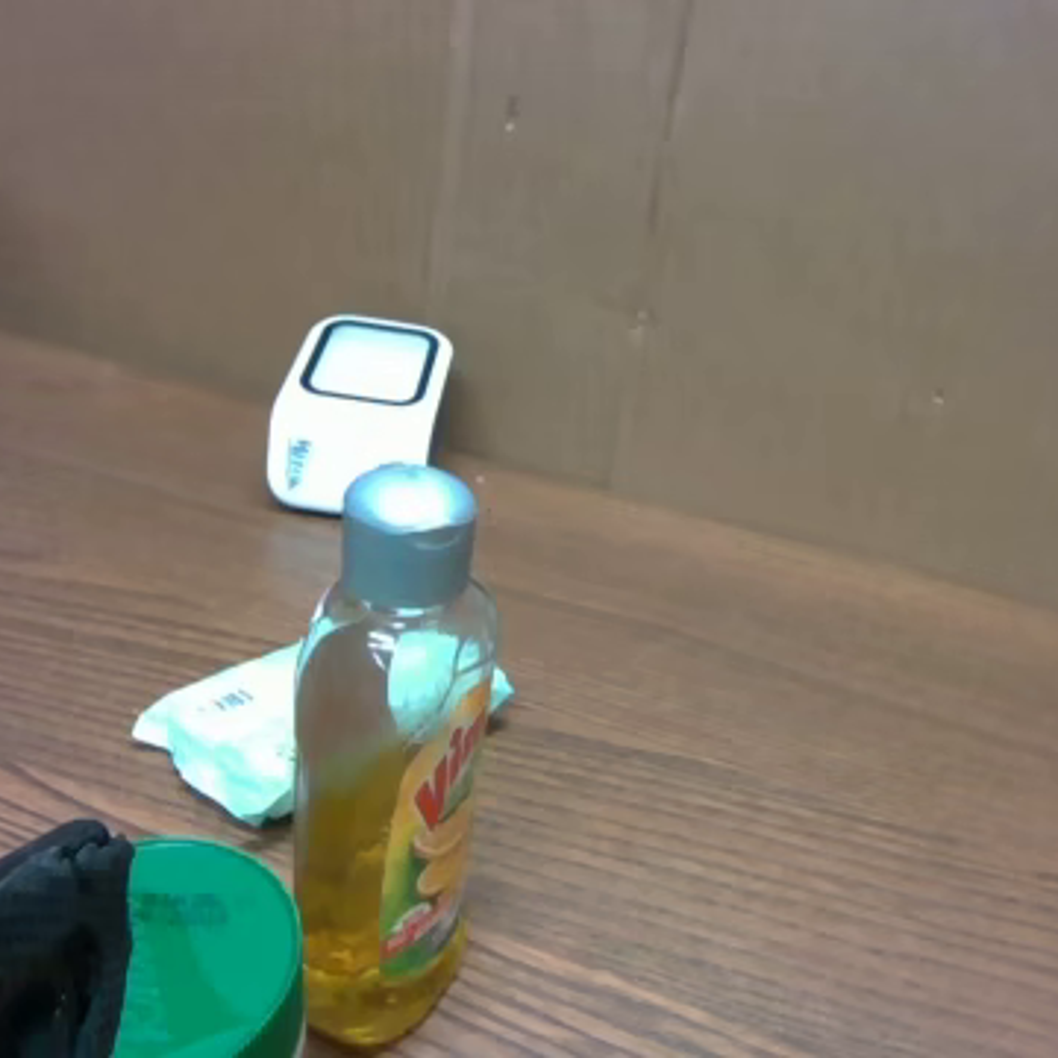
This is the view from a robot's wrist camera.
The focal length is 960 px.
(1) To make the green-lidded jar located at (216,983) as far from the camera as the white barcode scanner, which way would the green-lidded jar need to move, away from the camera or toward the camera?
Solution: Away from the camera.
(2) Which would a lidar pulse from the camera bounce back from later: the white barcode scanner or the bottle located at (398,645)?
Solution: The white barcode scanner.
(3) Looking from the camera, should the label 'the bottle located at (398,645) is on the right of the green-lidded jar' be rejected?
Solution: No.
(4) After trading the spots of the green-lidded jar and the bottle located at (398,645), which way would the bottle located at (398,645) have moved in the picture, right or left?
Solution: Left.
(5) Suppose the gripper picks items starting from the bottom of the frame and working up. Which of the white barcode scanner or the bottle located at (398,645) does it pick first?
Solution: The bottle.
